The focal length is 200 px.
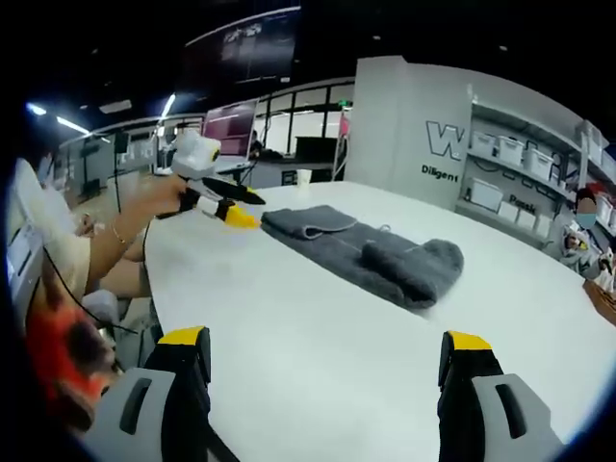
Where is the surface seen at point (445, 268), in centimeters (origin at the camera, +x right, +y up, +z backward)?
(26.2, -5.8, -36.4)

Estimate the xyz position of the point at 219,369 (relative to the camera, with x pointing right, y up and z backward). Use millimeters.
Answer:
(-100, -129, -157)

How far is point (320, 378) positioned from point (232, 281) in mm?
195

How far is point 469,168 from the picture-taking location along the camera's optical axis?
6.334 feet

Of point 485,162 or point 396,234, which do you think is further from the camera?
point 485,162

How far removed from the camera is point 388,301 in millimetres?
281

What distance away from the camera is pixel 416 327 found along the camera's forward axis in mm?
232

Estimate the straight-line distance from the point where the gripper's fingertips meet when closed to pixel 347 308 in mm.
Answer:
144

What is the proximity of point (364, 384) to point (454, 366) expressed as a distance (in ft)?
0.433

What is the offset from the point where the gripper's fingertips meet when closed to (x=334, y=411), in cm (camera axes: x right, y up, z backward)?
(0.2, -9.7, -0.6)

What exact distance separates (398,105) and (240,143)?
8.469 ft

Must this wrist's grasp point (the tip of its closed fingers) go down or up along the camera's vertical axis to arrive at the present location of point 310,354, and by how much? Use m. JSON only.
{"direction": "down", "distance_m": 0.067}

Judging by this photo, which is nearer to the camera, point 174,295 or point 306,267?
point 174,295

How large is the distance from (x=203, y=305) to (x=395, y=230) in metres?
0.502

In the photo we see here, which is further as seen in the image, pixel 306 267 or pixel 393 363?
pixel 306 267

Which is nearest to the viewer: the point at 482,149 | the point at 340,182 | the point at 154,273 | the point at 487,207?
the point at 154,273

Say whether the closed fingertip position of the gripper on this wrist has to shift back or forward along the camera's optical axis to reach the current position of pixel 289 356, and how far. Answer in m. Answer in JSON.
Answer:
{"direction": "forward", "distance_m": 0.059}

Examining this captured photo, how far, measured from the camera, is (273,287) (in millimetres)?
289

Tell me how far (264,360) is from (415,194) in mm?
2818

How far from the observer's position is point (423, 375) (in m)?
0.164

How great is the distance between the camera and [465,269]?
38.2cm

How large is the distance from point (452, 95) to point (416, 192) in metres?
1.532

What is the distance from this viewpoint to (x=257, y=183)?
99.79 inches

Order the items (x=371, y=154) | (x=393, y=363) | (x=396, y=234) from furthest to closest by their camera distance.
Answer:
(x=371, y=154) > (x=396, y=234) > (x=393, y=363)

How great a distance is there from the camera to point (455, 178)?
2091 millimetres

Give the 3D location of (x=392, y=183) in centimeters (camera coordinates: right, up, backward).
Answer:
(102.3, 80.1, -266.3)

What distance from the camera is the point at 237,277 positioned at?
0.298 m
